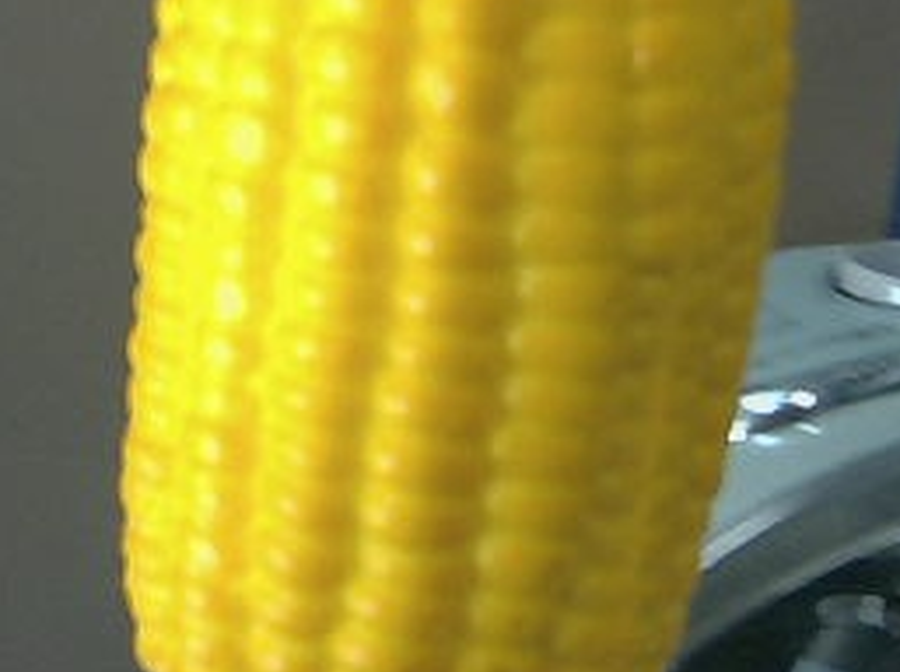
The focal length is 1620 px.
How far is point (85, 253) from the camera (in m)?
0.348
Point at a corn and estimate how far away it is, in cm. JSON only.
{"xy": [464, 124], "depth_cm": 11.0}
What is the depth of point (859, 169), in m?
0.369
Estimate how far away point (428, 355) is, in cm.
11.4
